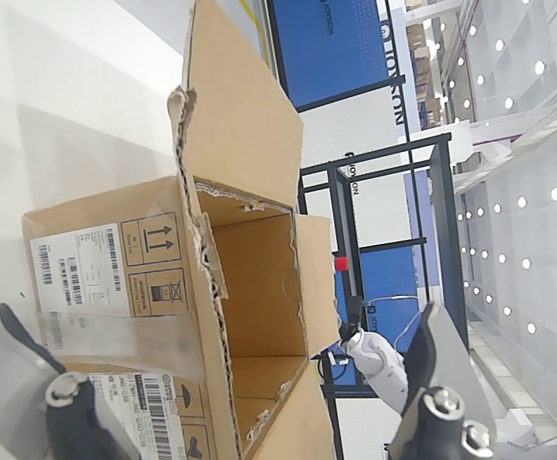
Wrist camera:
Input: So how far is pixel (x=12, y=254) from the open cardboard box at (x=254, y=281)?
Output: 31.1 centimeters.
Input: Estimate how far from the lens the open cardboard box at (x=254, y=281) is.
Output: 50.5 centimeters.
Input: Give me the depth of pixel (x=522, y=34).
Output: 465.4 centimeters.
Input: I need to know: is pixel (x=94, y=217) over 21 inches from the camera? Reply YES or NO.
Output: NO.
